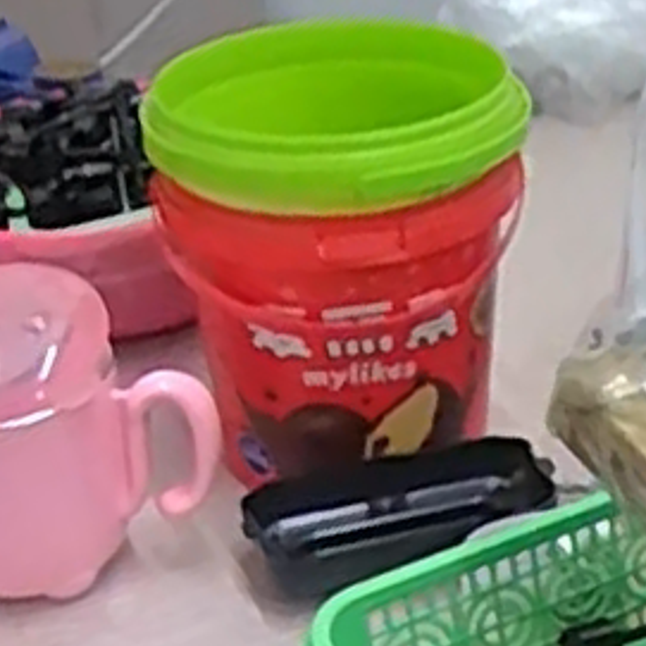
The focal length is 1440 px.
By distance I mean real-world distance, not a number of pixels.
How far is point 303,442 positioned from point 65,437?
9.4 centimetres

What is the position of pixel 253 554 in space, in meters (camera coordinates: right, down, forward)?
(-0.025, 0.084, 0.523)

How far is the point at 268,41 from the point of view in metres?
0.56

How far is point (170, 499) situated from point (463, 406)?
4.49 inches

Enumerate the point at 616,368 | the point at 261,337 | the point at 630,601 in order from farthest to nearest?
the point at 261,337
the point at 630,601
the point at 616,368

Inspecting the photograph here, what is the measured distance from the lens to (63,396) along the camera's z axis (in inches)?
18.58

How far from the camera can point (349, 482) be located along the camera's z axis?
0.53 meters

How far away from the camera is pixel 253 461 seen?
554 mm

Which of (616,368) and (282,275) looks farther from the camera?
(282,275)

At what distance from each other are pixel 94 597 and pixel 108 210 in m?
0.20

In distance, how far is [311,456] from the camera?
53.2 centimetres

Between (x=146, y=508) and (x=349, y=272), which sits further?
(x=146, y=508)

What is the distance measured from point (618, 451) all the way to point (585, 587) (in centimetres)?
12.1

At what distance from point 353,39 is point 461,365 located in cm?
13.7

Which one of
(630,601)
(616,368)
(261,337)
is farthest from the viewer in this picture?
(261,337)

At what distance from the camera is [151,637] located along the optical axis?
1.624 ft

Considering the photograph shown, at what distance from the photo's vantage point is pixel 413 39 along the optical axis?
57.7 centimetres

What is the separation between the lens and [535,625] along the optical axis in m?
0.44

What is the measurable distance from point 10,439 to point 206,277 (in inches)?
3.73

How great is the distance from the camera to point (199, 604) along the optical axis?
0.51 m

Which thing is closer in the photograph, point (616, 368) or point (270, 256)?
point (616, 368)

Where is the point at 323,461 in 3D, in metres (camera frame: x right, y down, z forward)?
(0.000, 0.051, 0.530)

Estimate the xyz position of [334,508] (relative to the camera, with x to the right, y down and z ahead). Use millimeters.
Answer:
(4, 69, 531)
